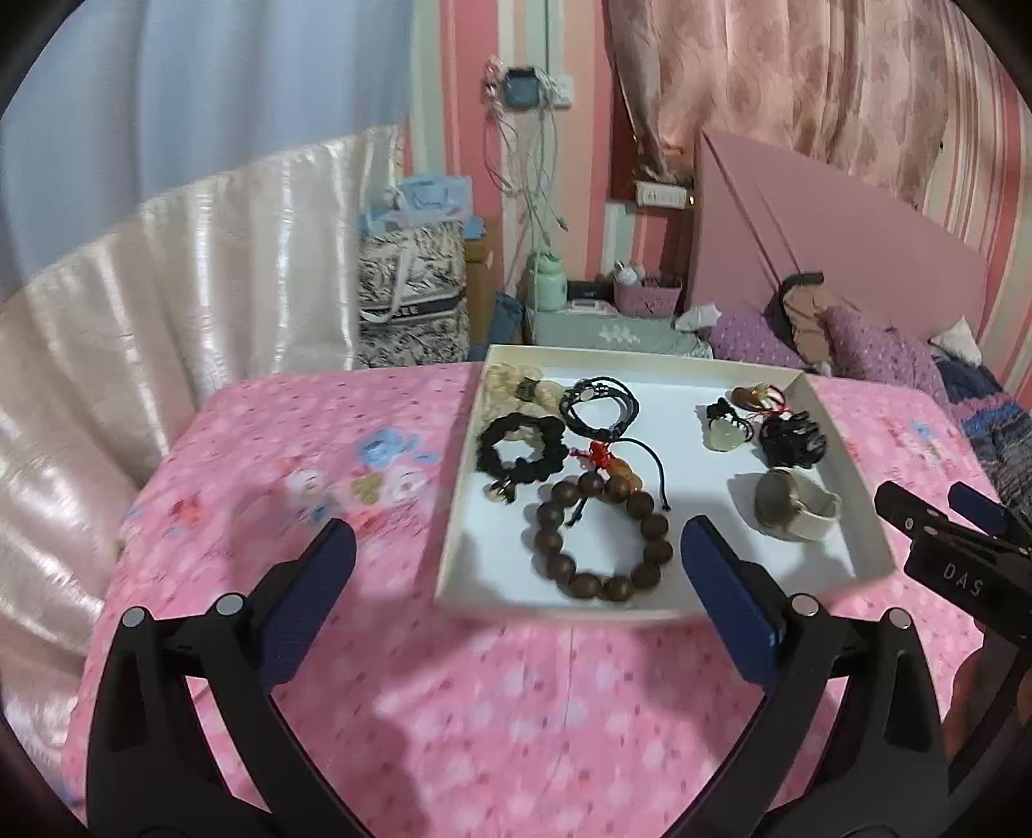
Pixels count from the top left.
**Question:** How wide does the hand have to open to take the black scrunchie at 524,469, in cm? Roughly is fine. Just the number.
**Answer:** 7

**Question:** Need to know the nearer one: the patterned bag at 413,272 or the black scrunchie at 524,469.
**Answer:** black scrunchie

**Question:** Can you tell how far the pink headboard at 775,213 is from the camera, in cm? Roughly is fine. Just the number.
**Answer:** 85

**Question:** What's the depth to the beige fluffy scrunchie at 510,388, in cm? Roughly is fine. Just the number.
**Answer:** 33

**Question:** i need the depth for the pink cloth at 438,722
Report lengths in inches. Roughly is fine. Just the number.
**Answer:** 6

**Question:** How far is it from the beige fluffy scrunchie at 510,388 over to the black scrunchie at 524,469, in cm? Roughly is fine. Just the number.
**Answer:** 8

